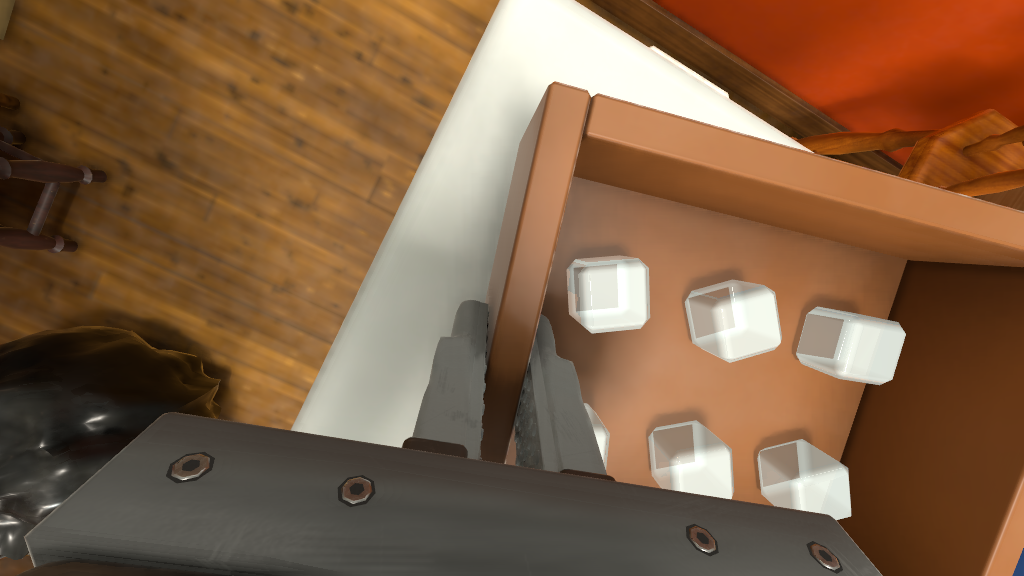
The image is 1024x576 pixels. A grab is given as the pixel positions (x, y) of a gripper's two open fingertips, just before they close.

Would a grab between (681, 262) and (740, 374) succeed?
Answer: Yes

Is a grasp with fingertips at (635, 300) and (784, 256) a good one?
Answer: No

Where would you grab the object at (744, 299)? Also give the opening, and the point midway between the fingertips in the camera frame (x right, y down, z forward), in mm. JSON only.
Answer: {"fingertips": [[677, 264], [762, 359]], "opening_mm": 60, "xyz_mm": [90, 11, 172]}

